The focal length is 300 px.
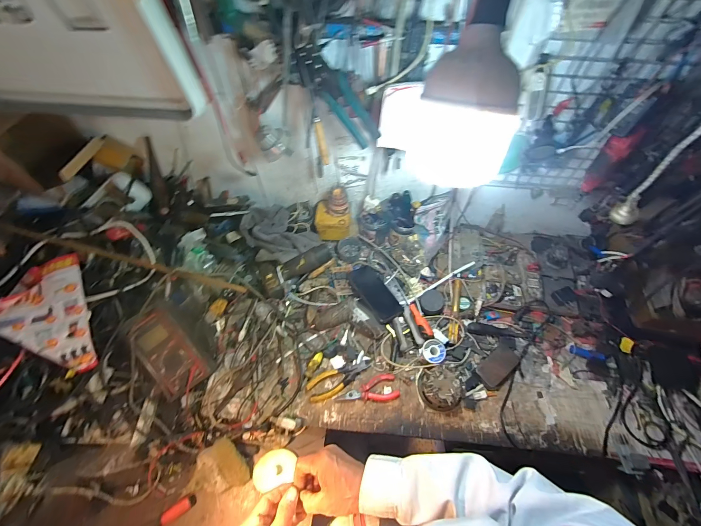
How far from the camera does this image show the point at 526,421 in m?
0.67

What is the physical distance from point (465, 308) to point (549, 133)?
43.1cm

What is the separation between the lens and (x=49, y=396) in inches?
25.25

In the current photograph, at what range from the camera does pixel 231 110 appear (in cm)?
59.4

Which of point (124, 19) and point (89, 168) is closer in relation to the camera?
point (124, 19)

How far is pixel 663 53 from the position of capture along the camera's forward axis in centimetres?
46.4

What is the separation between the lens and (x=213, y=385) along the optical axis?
700mm

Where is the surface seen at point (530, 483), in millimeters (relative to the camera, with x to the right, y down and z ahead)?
(228, 280, 381)

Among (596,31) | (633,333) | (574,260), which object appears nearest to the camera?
(596,31)

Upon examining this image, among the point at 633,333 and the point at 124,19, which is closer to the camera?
the point at 124,19

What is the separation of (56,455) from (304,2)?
3.158 ft

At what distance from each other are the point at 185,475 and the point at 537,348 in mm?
857

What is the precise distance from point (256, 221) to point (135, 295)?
0.34 meters

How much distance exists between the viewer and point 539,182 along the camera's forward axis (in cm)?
75.0

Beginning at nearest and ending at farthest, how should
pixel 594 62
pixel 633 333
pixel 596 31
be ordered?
pixel 596 31, pixel 594 62, pixel 633 333

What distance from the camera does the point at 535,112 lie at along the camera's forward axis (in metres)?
0.56

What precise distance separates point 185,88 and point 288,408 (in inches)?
25.81

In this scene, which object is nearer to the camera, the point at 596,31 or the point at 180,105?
the point at 596,31

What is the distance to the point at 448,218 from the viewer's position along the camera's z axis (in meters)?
0.80

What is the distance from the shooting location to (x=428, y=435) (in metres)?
0.66

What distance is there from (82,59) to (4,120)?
1.089 feet

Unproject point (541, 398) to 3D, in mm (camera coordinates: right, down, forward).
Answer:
(440, 313, 693)

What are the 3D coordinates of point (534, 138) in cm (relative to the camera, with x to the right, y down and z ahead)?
(38.6, -26.2, 63.2)
